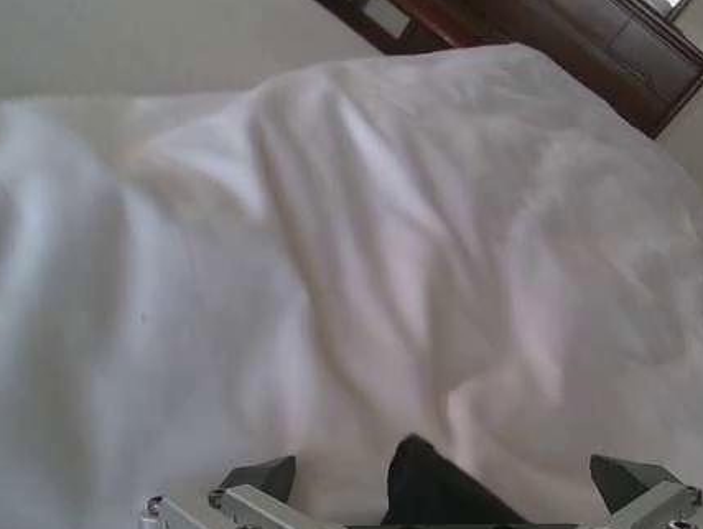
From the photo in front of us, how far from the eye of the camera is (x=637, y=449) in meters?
0.315

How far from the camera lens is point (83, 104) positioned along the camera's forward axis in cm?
35.8

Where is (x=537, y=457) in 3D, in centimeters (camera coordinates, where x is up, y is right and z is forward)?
(-8.3, 8.0, 26.9)

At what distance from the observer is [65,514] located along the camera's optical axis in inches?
6.46

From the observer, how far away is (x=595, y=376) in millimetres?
348

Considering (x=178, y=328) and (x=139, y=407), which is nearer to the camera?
(x=139, y=407)

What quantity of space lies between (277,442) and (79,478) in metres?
0.062

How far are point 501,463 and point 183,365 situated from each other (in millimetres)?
130

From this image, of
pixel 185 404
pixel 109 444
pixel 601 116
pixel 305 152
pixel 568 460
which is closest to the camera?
pixel 109 444

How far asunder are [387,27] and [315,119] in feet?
10.218

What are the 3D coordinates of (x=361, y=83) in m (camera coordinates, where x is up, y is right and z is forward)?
(0.165, 0.011, 0.613)

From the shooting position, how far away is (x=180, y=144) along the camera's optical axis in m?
0.303

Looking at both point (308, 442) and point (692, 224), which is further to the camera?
point (692, 224)

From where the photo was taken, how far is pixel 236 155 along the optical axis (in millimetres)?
306

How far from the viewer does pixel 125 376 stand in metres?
0.196

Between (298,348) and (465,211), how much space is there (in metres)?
0.199

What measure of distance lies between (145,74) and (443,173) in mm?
440

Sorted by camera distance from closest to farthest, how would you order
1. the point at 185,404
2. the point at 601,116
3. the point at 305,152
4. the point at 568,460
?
the point at 185,404
the point at 568,460
the point at 305,152
the point at 601,116

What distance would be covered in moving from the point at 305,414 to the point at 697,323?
437mm

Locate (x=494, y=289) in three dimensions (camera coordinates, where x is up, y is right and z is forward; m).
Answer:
(-0.014, 0.081, 0.362)

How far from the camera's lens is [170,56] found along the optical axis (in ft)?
2.656

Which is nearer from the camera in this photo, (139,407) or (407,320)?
(139,407)

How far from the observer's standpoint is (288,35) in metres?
1.132
